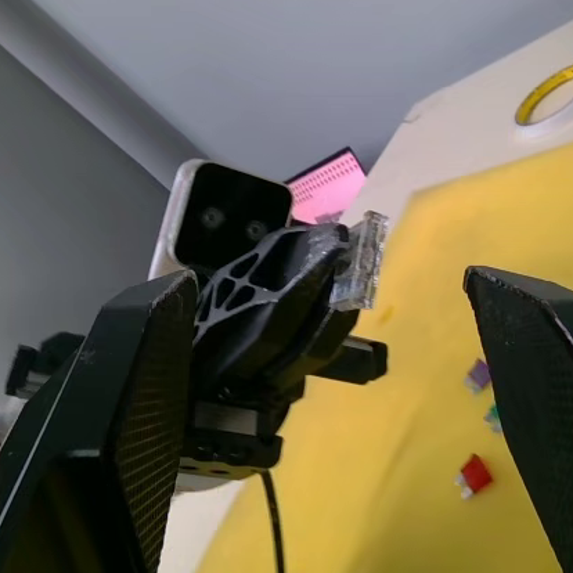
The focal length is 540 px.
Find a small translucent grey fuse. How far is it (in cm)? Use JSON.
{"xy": [363, 263], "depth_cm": 10.8}
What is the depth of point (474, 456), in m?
0.281
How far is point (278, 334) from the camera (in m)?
0.122
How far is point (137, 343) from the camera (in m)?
0.070
